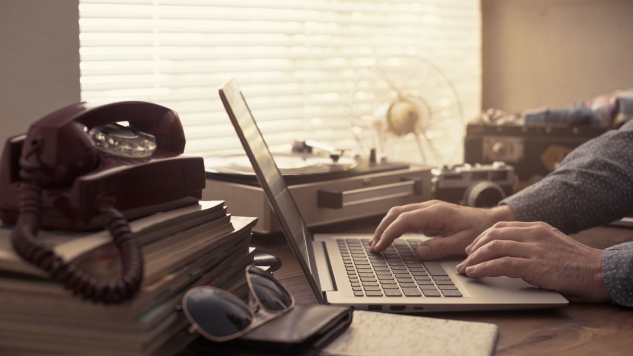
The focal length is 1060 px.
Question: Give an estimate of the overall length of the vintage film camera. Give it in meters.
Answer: approximately 0.13 m

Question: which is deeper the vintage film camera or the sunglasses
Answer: the vintage film camera

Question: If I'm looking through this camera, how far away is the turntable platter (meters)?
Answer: approximately 1.53 m

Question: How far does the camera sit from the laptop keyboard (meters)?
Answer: approximately 1.20 m

